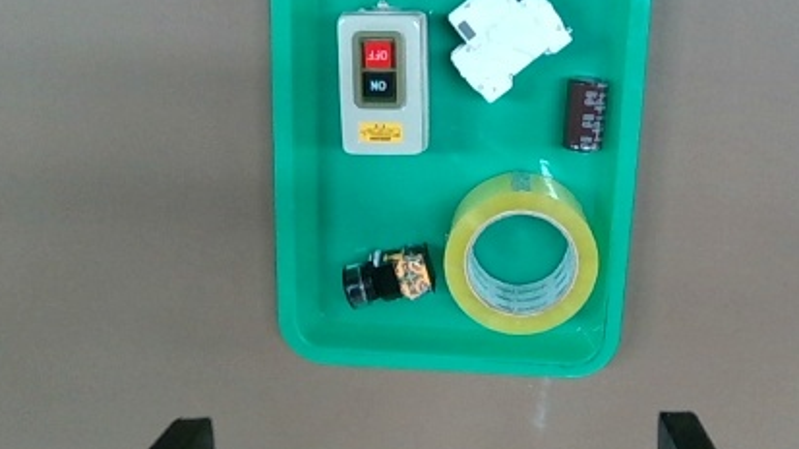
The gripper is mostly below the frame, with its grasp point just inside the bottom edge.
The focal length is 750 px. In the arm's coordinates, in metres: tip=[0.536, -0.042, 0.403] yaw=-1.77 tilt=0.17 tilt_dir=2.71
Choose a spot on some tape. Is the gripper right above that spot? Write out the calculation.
Tape: at (534, 306)
Where the gripper would land: (493, 99)
Error right in the image ~ 0.028 m
Error up in the image ~ -0.154 m
Image right, in the arm's axes = (cos(yaw), sin(yaw)) = (cos(-1.77), sin(-1.77)) = (-0.198, -0.980)
Image up, in the arm's axes = (-sin(yaw), cos(yaw)) = (0.980, -0.198)
Move = error right * image right + error up * image up = 0.028 * (-0.198, -0.980) + (-0.154) * (0.980, -0.198) = (-0.156, 0.003) m
Goal = tip + move = (0.536, -0.042) + (-0.156, 0.003) = (0.380, -0.039) m
Length of the move = sqrt((-0.156)**2 + 0.003**2) = 0.156 m
Lined up (within 0.02 m)? 0.156 >= 0.02, so no
